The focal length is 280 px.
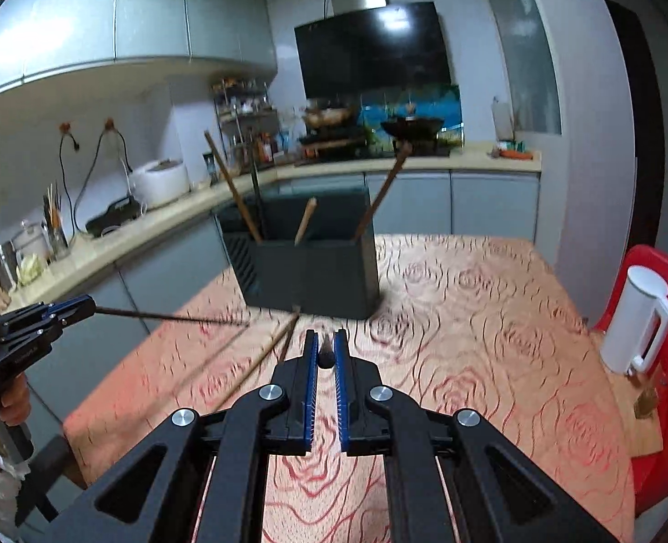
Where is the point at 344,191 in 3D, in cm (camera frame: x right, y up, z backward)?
(1.3, 10.0, -34.1)

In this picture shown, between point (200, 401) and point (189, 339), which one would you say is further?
point (189, 339)

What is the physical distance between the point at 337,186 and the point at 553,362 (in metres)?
1.120

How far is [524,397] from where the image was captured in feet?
0.694

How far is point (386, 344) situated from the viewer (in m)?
0.326

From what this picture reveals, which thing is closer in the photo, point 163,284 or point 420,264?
point 420,264

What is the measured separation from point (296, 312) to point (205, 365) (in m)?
0.151

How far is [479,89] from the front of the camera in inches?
46.01

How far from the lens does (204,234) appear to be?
3.083 ft

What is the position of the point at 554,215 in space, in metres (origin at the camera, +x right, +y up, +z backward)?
(0.779, 0.195, -0.748)

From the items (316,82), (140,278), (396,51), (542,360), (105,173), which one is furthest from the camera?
(316,82)

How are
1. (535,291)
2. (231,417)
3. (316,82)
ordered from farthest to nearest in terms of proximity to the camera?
1. (316,82)
2. (535,291)
3. (231,417)

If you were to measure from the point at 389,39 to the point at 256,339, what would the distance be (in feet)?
5.234

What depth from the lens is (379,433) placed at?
62mm

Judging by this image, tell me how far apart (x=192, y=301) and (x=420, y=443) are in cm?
52.7

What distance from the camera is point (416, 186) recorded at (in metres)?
1.085

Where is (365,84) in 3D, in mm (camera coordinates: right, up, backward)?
(185, 1041, -1303)

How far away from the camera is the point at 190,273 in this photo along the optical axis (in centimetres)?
88.7

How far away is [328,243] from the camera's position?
1.086ft

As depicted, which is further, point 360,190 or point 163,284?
point 163,284

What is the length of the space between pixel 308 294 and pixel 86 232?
4.429 ft

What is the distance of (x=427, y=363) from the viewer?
286 millimetres

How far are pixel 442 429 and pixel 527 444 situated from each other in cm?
20.9
